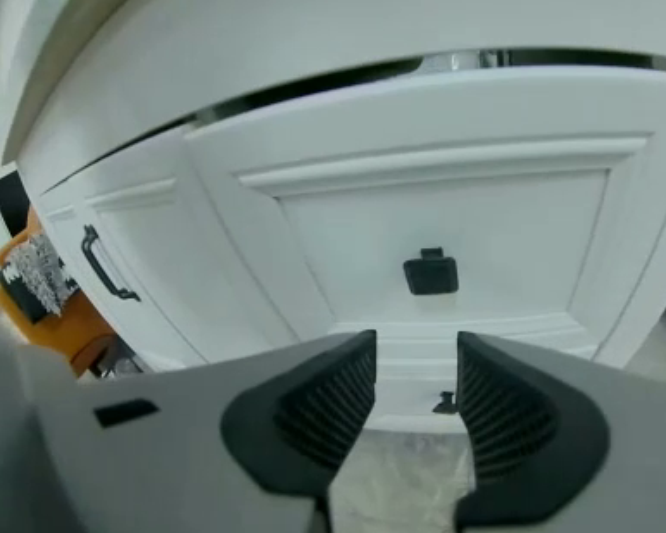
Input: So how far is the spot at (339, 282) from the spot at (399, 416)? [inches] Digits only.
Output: 10.8
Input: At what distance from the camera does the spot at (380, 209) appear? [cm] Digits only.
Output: 13.4
